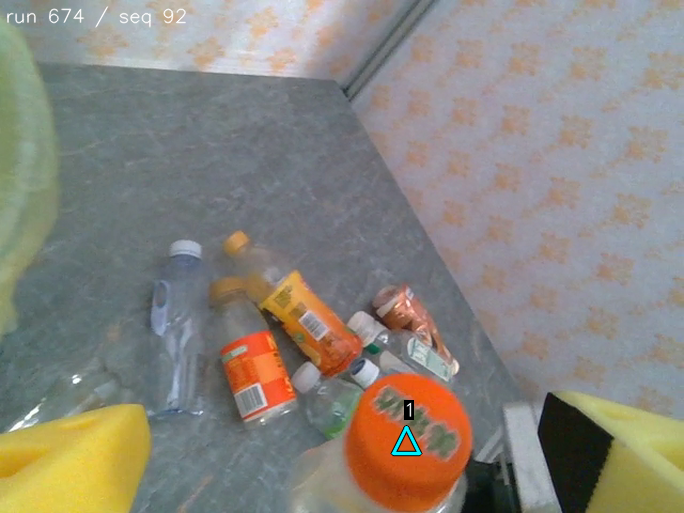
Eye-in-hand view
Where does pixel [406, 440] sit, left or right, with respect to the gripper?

right

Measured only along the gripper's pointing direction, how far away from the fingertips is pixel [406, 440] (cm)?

0.5

